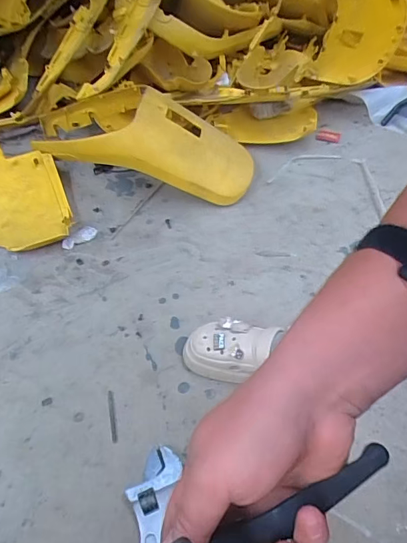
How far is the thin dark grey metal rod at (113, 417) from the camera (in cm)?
74.3
